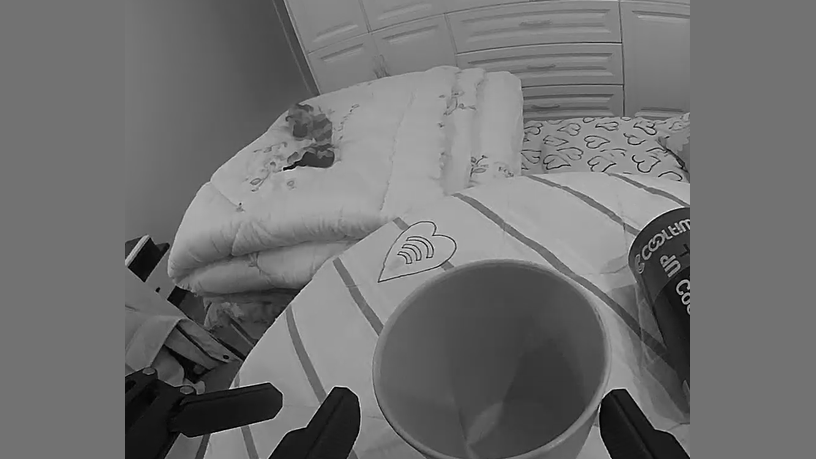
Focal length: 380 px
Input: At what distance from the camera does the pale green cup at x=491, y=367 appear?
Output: Roughly 16.4 centimetres from the viewpoint.
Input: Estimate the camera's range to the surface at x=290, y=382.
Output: Estimated at 25.1 centimetres.
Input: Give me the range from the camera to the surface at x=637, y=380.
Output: 16.9 centimetres from the camera.
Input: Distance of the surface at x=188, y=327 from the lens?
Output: The depth is 67.5 centimetres.
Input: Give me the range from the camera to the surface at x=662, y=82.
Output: About 141.5 centimetres from the camera.
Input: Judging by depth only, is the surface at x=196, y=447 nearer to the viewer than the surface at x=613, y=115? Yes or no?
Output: Yes
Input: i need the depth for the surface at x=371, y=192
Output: The surface at x=371, y=192 sits about 78.7 centimetres away.
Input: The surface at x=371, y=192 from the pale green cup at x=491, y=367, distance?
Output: Straight line: 64.9 centimetres.
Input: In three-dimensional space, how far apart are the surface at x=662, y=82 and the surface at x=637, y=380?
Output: That's roughly 182.5 centimetres.
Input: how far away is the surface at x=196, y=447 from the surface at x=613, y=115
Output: About 204.0 centimetres, straight-line.
